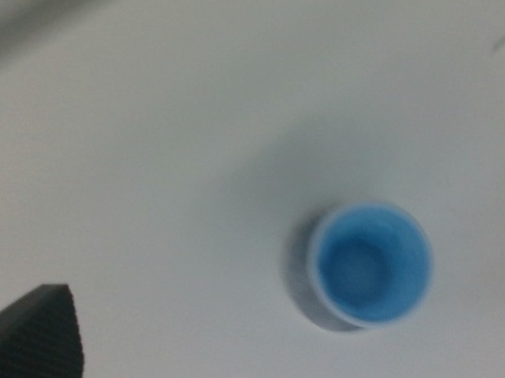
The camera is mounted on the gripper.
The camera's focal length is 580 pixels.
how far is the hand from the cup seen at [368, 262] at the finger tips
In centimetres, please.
28.8 cm.

